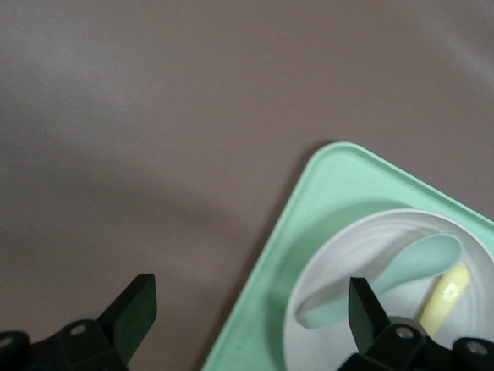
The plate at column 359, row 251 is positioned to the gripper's right.
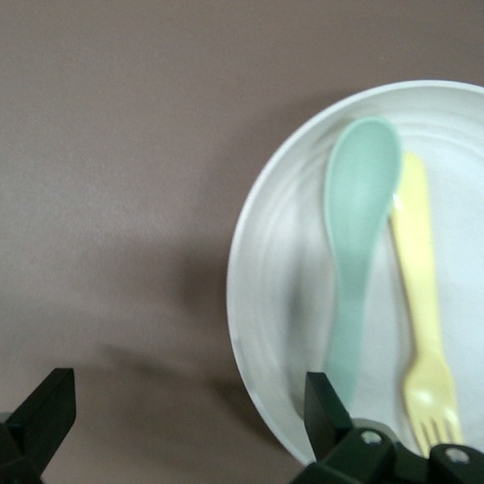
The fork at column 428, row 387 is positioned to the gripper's right.
